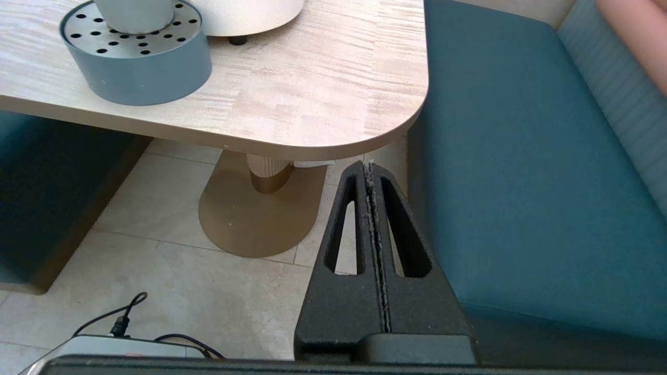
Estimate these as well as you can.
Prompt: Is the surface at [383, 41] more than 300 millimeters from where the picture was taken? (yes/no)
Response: Yes.

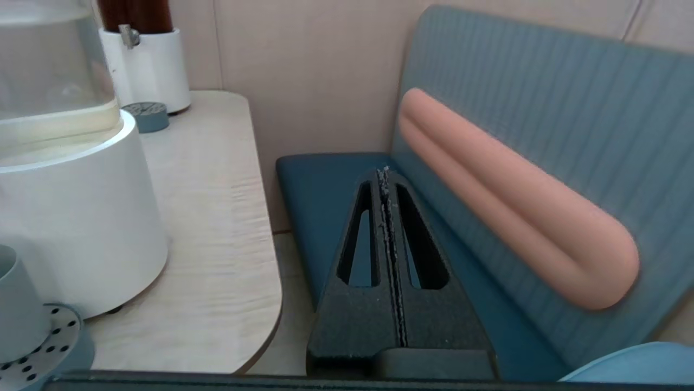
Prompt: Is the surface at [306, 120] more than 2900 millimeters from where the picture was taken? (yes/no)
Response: No.

